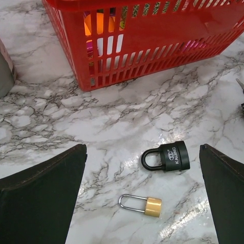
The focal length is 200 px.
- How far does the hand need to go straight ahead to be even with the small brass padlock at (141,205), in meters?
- about 0.033 meters
